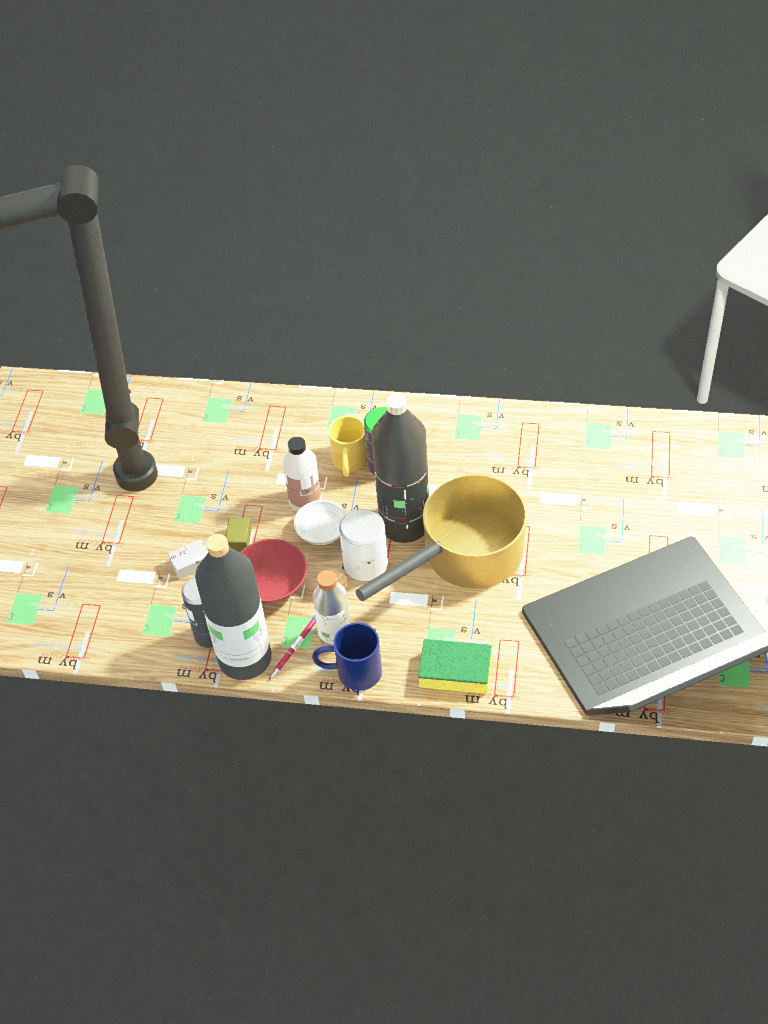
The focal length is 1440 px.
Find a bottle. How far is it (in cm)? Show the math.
Position in the image: (330, 607)
Edges: (314, 610), (347, 605)
Size in pixels = sqrt((347 - 314)**2 + (610 - 605)**2) = 33 px
Real size ~ 5.2 cm
Depth = focal length * real size / size in pixels = 1440 * 5.2 / 33 = 226.9 cm
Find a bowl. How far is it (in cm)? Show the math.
Position in the image: (276, 568)
Edges: (267, 539), (289, 595)
Size in pixels = sqrt((289 - 267)**2 + (595 - 539)**2) = 60 px
Real size ~ 10.4 cm
Depth = focal length * real size / size in pixels = 1440 * 10.4 / 60 = 249.6 cm
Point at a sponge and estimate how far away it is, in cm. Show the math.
Position in the image: (455, 666)
Edges: (420, 662), (489, 669)
Size in pixels = sqrt((489 - 420)**2 + (669 - 662)**2) = 69 px
Real size ~ 10.8 cm
Depth = focal length * real size / size in pixels = 1440 * 10.8 / 69 = 225.4 cm
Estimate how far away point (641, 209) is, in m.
4.264
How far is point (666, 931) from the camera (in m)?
2.929
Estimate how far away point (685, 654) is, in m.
2.276
